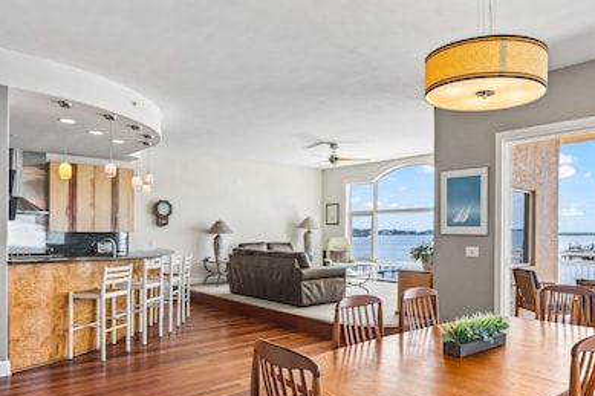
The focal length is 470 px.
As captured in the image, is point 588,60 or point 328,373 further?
point 588,60

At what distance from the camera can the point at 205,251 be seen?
9677 mm

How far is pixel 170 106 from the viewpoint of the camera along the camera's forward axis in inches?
225

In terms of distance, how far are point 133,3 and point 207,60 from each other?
1.02m

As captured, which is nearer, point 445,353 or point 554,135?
point 445,353

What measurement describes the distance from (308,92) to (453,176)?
176cm

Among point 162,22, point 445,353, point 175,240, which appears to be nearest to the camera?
point 445,353

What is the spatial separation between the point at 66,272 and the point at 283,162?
6096 millimetres

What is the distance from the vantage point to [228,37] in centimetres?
369

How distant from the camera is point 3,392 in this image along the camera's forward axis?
12.0ft

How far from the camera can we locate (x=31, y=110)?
5.05 meters

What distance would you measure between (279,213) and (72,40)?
23.3 feet

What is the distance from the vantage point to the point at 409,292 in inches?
106

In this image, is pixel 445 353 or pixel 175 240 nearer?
pixel 445 353

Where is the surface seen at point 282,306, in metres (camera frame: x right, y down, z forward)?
(-0.20, 1.54, 6.54)

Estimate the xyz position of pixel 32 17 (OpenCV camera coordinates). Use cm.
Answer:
(-178, -122, 347)

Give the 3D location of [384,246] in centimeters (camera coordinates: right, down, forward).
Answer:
(196, 110, 1018)

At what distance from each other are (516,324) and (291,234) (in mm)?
8373

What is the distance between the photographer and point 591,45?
3.46 meters

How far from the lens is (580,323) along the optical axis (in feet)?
8.86

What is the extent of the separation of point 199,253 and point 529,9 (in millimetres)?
7806

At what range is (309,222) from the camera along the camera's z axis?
34.9 ft

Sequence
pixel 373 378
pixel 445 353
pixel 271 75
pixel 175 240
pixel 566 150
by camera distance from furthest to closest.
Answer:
pixel 175 240 > pixel 566 150 > pixel 271 75 > pixel 445 353 > pixel 373 378
